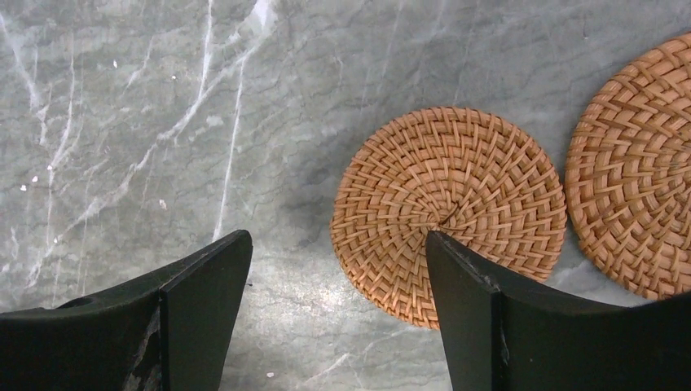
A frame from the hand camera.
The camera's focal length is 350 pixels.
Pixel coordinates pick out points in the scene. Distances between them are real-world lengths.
Between pixel (104, 128) and pixel (270, 348), the distance is 14.7 cm.
By my estimate, pixel (81, 57) is 18.3 cm from the camera.
The depth at pixel (270, 348) is 18.7 cm.
